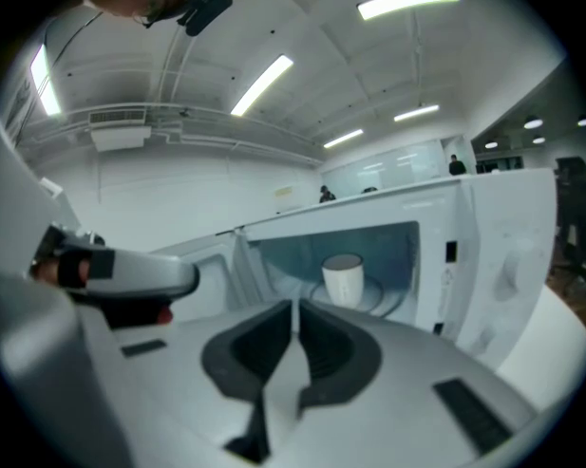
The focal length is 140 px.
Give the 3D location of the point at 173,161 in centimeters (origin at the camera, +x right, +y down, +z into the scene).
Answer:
(-235.2, -141.2, 213.3)

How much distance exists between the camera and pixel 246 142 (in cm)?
276.4

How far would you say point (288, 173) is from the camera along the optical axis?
438.2 centimetres

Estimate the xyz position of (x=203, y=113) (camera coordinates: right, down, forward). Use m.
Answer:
(-1.797, -2.424, 2.065)

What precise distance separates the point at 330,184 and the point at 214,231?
14.728 ft

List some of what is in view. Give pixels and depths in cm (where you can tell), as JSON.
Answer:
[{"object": "control panel", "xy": [503, 268]}, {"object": "cup", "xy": [343, 277], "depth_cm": 22.2}]

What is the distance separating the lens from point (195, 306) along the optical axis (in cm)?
20.3

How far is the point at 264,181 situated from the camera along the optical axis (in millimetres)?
3667

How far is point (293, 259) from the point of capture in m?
0.42

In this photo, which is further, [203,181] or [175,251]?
[203,181]

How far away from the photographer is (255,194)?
341.9 centimetres

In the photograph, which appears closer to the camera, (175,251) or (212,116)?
(175,251)

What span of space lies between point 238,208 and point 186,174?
4.322ft

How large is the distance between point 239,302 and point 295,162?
5211 millimetres

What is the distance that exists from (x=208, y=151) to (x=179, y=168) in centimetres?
77.9

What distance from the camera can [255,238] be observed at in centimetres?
25.4

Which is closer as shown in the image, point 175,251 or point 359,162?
point 175,251

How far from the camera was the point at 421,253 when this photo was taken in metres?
0.12
